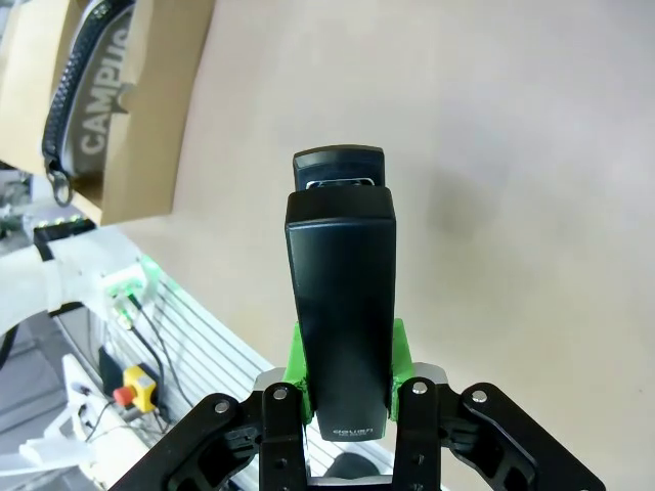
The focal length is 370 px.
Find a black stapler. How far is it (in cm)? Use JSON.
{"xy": [340, 246], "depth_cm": 9.6}
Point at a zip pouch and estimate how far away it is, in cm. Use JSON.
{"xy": [99, 115], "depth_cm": 33.7}
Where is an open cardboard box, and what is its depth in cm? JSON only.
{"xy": [155, 113], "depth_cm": 29.8}
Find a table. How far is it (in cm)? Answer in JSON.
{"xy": [481, 154], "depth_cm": 22.0}
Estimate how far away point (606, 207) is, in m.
0.19
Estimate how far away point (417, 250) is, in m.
0.26
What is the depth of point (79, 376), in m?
0.72
